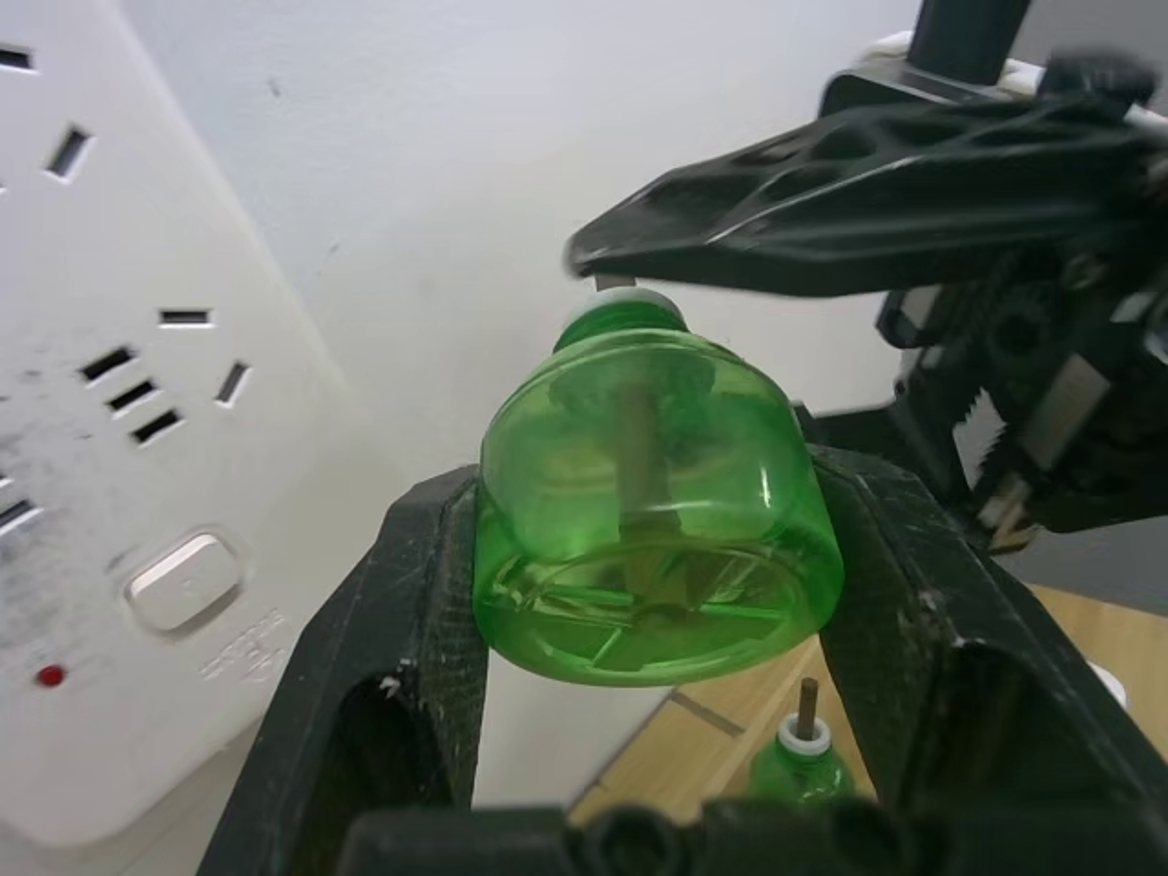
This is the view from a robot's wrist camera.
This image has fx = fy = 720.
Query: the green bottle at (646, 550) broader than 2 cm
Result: yep
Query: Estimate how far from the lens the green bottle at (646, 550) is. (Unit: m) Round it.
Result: around 0.07 m
